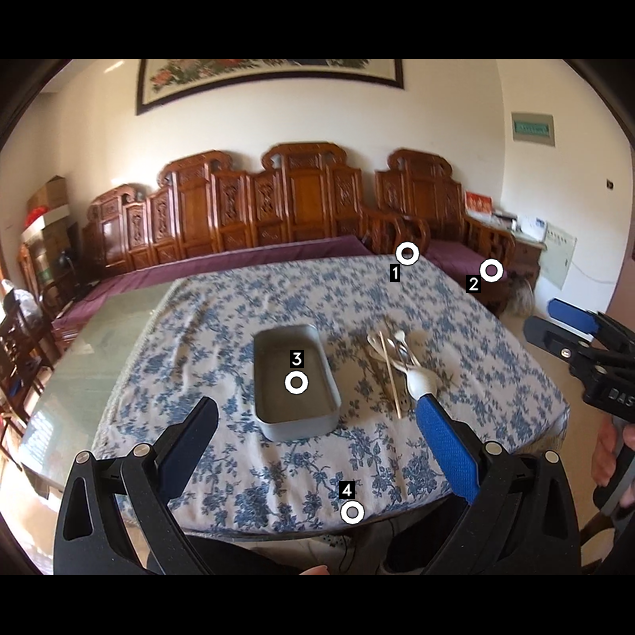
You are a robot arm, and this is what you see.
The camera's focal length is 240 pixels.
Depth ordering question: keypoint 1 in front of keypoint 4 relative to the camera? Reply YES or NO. NO
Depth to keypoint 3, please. around 16.8 in
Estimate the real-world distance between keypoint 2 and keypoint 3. around 50.7 in
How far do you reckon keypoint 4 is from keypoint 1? around 45.6 in
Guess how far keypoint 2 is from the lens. around 42.9 in
